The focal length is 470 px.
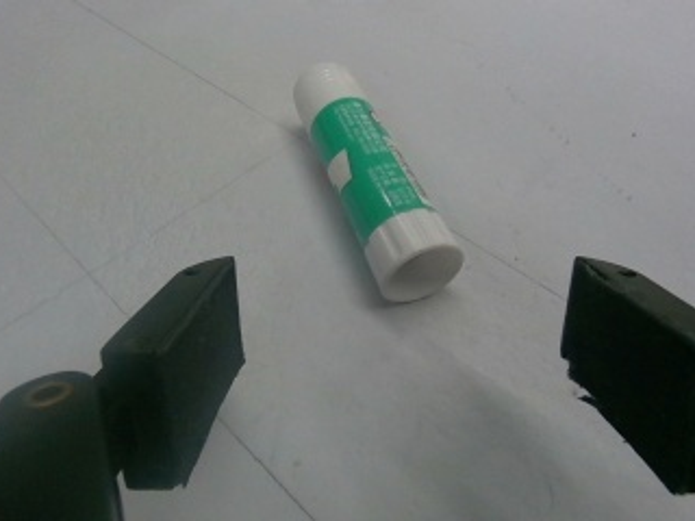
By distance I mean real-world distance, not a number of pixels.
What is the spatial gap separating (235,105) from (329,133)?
0.068 metres

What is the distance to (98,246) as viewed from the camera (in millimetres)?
161

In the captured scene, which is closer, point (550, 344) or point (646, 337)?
point (646, 337)

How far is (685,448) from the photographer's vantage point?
6.9cm

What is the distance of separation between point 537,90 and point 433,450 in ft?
0.550

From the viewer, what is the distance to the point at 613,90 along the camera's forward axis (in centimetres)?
21.0

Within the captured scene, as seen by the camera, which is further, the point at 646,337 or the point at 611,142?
the point at 611,142

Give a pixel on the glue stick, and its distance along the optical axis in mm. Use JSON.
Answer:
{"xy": [378, 181], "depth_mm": 141}

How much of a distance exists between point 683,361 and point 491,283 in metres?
0.082

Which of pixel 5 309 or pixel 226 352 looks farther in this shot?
pixel 5 309

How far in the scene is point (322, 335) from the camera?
0.139 meters

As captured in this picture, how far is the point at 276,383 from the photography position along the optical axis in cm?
13.1

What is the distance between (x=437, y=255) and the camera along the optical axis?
0.427 feet

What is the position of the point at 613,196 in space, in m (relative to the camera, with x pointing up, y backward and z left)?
(0.024, -0.170, -0.098)

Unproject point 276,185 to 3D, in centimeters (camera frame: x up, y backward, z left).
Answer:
(2.8, -17.6, 2.6)

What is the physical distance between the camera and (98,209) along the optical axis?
0.171 meters

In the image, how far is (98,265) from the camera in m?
0.156

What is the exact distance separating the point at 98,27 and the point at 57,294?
174 mm
